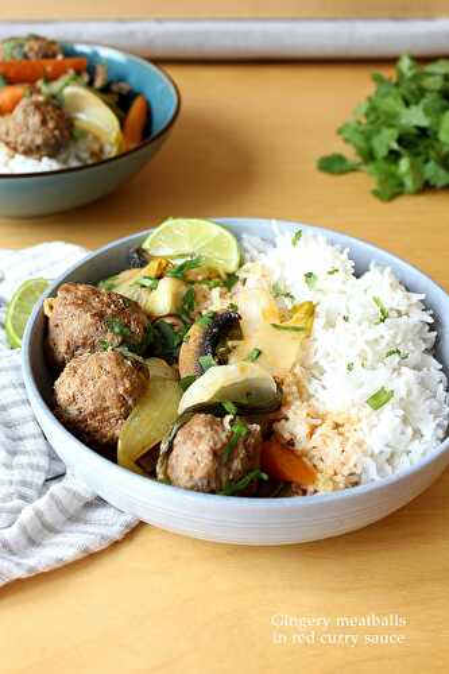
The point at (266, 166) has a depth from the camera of 878mm.
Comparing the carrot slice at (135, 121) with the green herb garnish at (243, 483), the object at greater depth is the carrot slice.
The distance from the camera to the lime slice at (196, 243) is 674mm.
